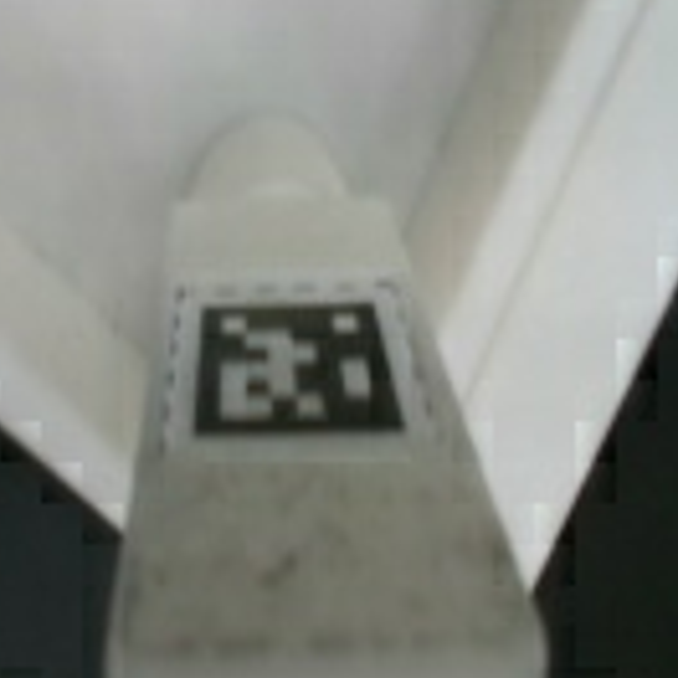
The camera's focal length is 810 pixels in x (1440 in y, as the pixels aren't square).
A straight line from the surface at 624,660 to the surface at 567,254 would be 7.2 cm long.
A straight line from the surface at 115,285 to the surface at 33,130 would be 2.0 cm long.
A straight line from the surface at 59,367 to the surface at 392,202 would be 5.9 cm long.
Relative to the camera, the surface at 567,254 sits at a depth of 12.1 cm.
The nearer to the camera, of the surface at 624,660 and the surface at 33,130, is the surface at 33,130.
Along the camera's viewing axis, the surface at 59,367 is 11.6 cm out.
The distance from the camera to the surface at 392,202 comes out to 14.2 cm.
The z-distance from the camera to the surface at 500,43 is 13.1 cm.
